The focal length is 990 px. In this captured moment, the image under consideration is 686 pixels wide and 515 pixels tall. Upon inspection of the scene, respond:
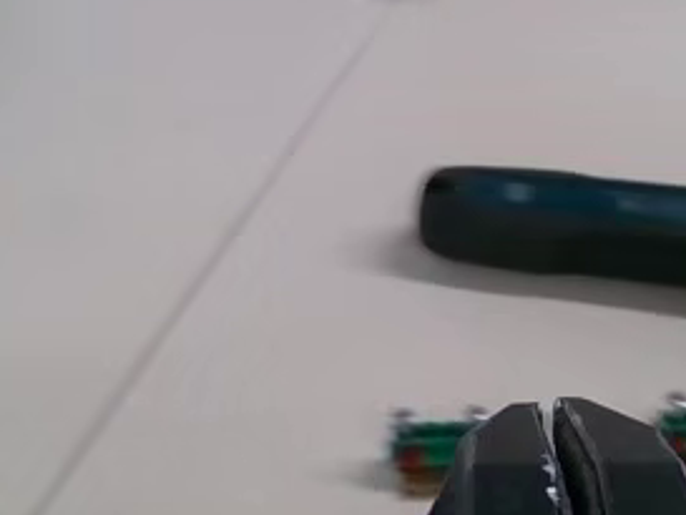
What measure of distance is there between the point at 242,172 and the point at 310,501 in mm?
201

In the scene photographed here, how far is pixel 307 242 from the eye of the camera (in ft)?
1.337

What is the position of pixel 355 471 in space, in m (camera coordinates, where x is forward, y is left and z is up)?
(0.302, -0.004, -0.066)

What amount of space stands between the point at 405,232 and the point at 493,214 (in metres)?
0.050

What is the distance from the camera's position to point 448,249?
1.256ft

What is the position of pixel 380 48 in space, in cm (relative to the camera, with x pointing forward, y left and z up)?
(56.7, -2.2, 11.6)

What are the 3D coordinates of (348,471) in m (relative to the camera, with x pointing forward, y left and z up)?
(0.303, -0.002, -0.066)

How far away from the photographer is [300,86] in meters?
0.529

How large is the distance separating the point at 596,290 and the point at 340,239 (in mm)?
106

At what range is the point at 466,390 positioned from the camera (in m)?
0.329

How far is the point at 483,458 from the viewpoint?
76 mm

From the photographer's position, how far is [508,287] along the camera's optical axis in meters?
0.375

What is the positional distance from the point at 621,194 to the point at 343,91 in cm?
20.3

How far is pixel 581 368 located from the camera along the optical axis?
33.3 centimetres

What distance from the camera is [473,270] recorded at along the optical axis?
0.386m

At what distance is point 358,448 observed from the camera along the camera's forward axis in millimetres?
310

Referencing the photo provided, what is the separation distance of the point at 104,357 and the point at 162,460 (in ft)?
0.194
